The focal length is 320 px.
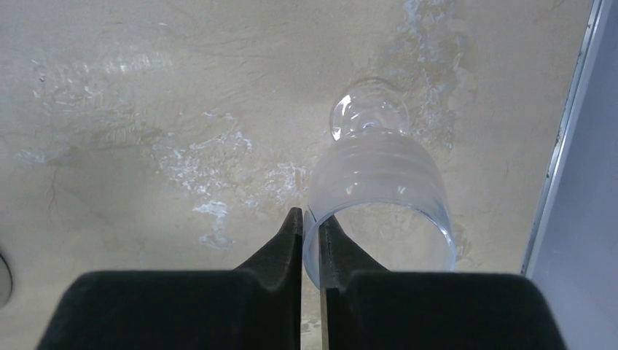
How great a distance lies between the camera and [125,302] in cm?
3.2

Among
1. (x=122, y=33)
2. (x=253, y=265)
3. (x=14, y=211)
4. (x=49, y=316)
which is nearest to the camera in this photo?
(x=253, y=265)

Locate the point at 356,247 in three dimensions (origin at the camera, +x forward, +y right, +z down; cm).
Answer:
(9.5, 1.3, 2.0)

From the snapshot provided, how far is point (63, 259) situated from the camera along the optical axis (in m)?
0.322

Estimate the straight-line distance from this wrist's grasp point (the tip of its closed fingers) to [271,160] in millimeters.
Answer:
156

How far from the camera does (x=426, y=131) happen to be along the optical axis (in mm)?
299

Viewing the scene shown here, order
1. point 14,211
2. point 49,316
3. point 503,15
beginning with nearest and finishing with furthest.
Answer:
point 503,15
point 14,211
point 49,316

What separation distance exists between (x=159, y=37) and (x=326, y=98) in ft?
0.461

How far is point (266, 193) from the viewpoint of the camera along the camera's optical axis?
311mm

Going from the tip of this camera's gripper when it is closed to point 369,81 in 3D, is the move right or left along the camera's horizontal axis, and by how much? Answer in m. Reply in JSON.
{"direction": "right", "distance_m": 0.048}

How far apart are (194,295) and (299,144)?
264 mm

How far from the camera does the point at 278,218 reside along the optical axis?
32.5 centimetres

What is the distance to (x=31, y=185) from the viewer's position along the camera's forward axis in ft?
0.934

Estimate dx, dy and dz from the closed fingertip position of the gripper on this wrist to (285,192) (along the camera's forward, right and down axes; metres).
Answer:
(0.163, -0.028, -0.004)

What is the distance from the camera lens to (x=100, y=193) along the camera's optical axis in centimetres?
29.4

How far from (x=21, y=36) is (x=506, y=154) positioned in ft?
1.409

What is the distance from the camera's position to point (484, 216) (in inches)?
13.80

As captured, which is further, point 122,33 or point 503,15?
point 503,15

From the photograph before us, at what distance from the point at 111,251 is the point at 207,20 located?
24.9 centimetres

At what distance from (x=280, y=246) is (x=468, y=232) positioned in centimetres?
32.2

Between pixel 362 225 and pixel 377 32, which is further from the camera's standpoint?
pixel 362 225

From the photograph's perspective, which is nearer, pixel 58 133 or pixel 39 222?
pixel 58 133

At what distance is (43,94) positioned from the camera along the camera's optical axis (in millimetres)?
253

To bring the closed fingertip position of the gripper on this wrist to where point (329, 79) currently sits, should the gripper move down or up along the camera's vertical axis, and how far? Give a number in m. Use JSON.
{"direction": "up", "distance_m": 0.101}

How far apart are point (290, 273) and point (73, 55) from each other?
0.902ft

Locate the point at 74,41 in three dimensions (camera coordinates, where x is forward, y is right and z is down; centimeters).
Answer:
(23.9, -18.4, -10.6)

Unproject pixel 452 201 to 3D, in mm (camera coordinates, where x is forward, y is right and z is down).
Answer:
(337, 147, 23)
